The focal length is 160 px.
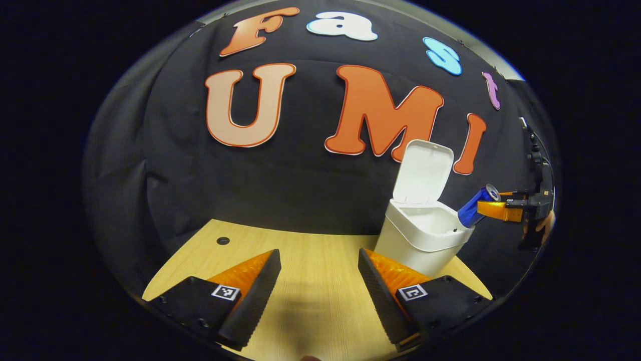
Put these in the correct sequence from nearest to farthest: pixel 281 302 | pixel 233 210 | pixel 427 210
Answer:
pixel 281 302, pixel 427 210, pixel 233 210

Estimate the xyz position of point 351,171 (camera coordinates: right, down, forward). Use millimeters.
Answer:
(95, -43, 471)

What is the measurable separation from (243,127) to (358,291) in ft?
2.027

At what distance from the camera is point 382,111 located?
1.244ft

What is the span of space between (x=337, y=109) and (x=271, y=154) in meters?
0.230

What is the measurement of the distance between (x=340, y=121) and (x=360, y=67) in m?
0.197

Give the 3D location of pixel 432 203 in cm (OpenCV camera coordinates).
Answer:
(34.8, 6.8, 40.6)

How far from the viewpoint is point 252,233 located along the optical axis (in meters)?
0.540

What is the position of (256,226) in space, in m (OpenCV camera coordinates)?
(-0.245, 0.184, 0.568)

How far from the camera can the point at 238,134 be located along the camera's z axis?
398 millimetres

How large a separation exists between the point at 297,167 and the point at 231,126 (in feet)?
0.801

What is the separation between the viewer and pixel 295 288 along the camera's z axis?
13.73 inches

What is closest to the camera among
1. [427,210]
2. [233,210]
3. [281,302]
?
[281,302]

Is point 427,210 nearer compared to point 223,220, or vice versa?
point 427,210

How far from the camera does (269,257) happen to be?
12.2 cm

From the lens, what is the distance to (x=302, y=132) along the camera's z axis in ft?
1.344

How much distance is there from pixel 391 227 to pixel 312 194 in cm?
26.5

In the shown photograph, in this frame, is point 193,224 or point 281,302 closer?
point 281,302

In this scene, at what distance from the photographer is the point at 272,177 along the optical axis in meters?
0.473

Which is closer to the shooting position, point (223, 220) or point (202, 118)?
point (202, 118)

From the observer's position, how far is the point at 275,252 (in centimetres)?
13.7

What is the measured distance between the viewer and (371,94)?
355mm

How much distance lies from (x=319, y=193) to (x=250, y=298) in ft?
1.456
